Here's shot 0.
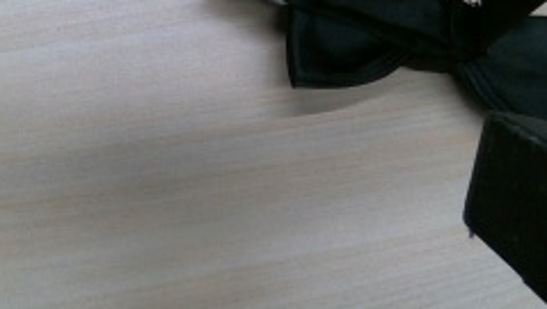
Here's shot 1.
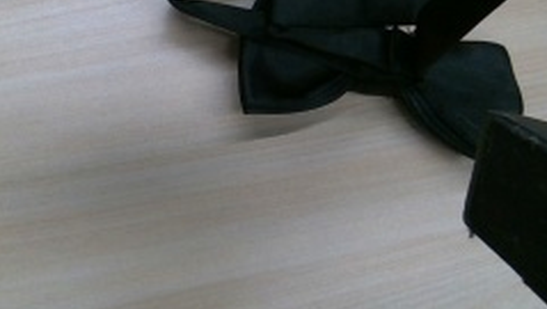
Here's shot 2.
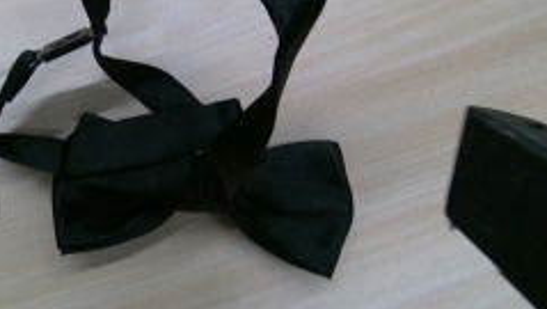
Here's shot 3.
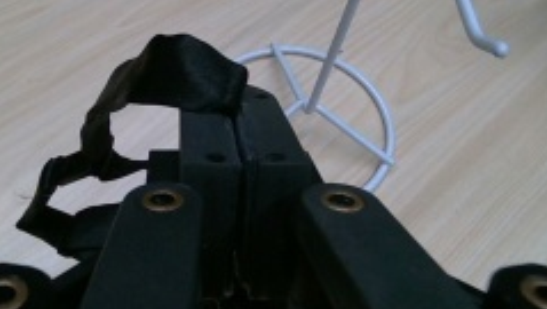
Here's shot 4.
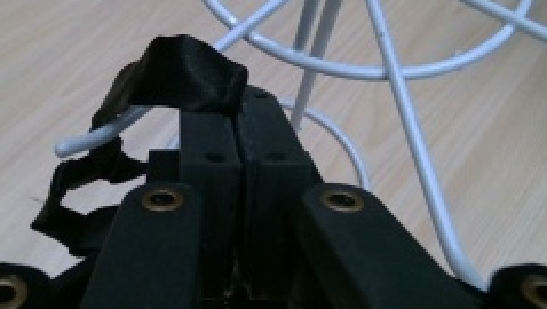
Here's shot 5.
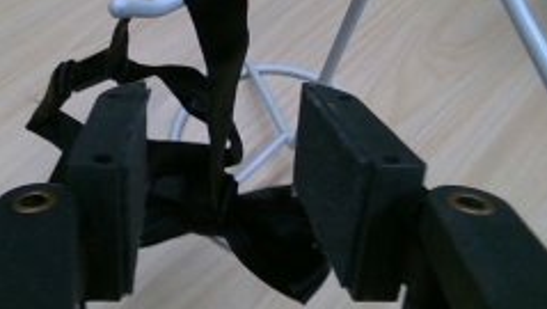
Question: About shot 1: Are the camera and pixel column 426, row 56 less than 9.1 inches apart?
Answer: yes

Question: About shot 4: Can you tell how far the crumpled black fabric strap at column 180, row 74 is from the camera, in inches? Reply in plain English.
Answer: The distance between the camera and the crumpled black fabric strap at column 180, row 74 comes out to 4.5 inches.

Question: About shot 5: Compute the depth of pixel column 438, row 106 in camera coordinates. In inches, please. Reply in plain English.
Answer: The distance from the camera to pixel column 438, row 106 is 14.2 inches.

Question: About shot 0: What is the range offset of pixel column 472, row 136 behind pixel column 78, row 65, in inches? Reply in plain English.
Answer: Seen from the camera, pixel column 472, row 136 lies further off than pixel column 78, row 65 by about 1.0 inches.

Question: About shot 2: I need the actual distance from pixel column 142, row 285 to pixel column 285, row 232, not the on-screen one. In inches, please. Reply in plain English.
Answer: Pixel column 142, row 285 and pixel column 285, row 232 are 2.0 inches apart.

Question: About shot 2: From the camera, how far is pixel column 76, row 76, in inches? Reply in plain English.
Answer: Relative to the camera, pixel column 76, row 76 sits at a depth of 6.9 inches.

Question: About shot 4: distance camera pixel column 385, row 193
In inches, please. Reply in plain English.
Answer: The scene depth at pixel column 385, row 193 is 13.7 inches.

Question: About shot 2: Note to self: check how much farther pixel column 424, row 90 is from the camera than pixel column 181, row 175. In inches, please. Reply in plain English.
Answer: The additional distance from the camera to pixel column 424, row 90, beyond pixel column 181, row 175, is 2.0 inches.

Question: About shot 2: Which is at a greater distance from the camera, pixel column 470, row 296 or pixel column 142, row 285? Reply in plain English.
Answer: Of pixel column 470, row 296 and pixel column 142, row 285, the more distant from the viewpoint is pixel column 470, row 296.

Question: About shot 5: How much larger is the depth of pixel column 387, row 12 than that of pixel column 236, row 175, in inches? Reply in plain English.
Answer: Along the optical axis, pixel column 387, row 12 is offset behind pixel column 236, row 175 by 4.0 inches.

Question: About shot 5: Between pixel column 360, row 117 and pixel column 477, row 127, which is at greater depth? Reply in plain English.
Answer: Of pixel column 360, row 117 and pixel column 477, row 127, the one sitting further away is pixel column 477, row 127.

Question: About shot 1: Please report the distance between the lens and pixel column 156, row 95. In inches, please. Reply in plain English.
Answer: Looking through the camera, pixel column 156, row 95 is about 6.7 inches away.

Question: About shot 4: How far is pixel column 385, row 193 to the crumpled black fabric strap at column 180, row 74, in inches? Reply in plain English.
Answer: The actual distance between pixel column 385, row 193 and the crumpled black fabric strap at column 180, row 74 is close to 10.0 inches.

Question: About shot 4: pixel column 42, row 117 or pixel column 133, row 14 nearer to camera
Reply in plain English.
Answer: When pixel column 42, row 117 and pixel column 133, row 14 are compared by distance to the camera, the closer is pixel column 42, row 117.

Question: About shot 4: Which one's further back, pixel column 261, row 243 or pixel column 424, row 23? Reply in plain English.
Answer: In terms of distance to the camera, between pixel column 261, row 243 and pixel column 424, row 23 the larger belongs to pixel column 424, row 23.

